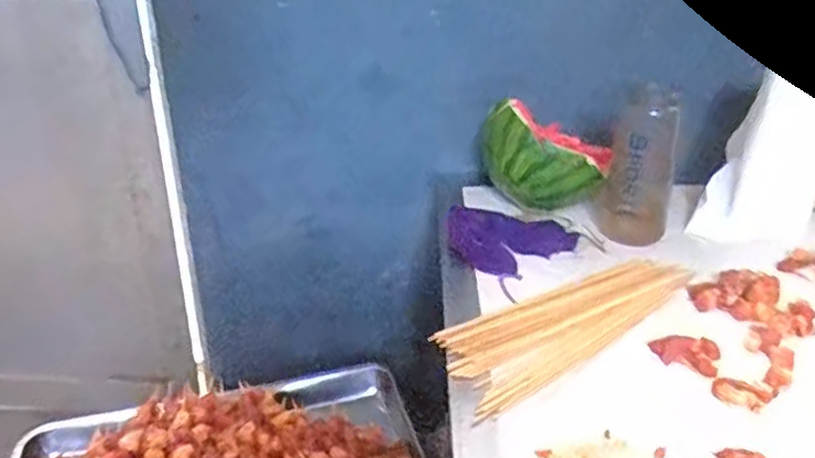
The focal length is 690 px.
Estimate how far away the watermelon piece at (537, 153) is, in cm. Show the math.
Edge pixels: (481, 127), (596, 190)
Physical size ~ 16.9 cm
Size in the image = sqrt((596 - 481)**2 + (190 - 127)**2) = 131 px
Distance = focal length * physical size / size in the image = 690 * 16.9 / 131 = 89.0 cm
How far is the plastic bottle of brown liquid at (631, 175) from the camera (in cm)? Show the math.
Edge pixels: (651, 82), (627, 246)
Physical size ~ 19.7 cm
Size in the image = sqrt((651 - 627)**2 + (246 - 82)**2) = 166 px
Distance = focal length * physical size / size in the image = 690 * 19.7 / 166 = 81.9 cm
